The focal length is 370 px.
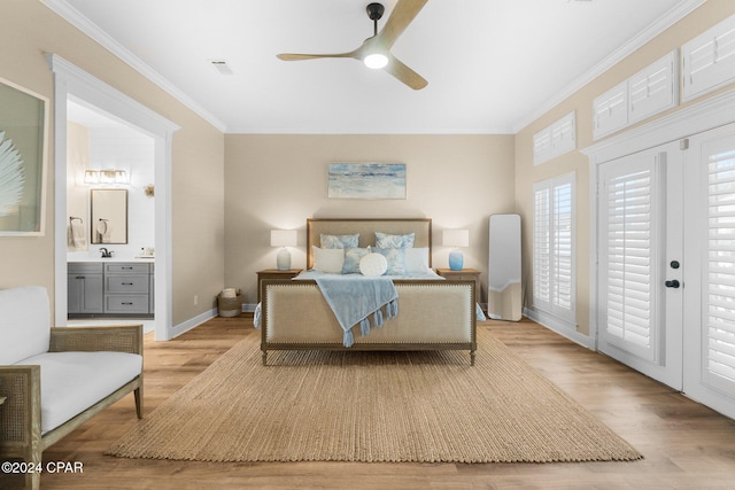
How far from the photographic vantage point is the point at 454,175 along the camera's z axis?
5.77 m

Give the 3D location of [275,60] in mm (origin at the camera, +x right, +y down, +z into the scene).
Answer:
(-886, -1771, 3520)

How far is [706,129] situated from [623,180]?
83 centimetres

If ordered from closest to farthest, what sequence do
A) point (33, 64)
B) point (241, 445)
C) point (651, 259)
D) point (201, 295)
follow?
point (241, 445), point (33, 64), point (651, 259), point (201, 295)

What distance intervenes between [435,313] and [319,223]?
2.90m

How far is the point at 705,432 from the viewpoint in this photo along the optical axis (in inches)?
86.4

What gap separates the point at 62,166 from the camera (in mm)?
2715

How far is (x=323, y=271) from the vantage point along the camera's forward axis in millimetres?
5176

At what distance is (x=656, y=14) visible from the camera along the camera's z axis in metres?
2.80

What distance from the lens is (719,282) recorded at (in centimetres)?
240

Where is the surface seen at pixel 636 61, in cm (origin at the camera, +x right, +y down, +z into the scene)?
(233, -159, 318)

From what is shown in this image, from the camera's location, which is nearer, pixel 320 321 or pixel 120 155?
pixel 320 321

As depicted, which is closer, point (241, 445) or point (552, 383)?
point (241, 445)

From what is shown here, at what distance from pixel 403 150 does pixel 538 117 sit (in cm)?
193

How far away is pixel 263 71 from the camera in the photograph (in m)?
3.76

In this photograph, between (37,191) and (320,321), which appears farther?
(320,321)

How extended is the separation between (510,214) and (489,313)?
1567 mm

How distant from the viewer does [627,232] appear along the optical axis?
323cm

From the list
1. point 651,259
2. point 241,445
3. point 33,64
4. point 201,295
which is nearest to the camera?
point 241,445

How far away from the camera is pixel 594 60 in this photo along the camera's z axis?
3533mm

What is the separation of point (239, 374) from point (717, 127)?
155 inches

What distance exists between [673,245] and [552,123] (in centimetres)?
236

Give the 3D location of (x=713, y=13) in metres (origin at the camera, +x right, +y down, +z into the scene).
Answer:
(2.33, -1.56, 2.47)
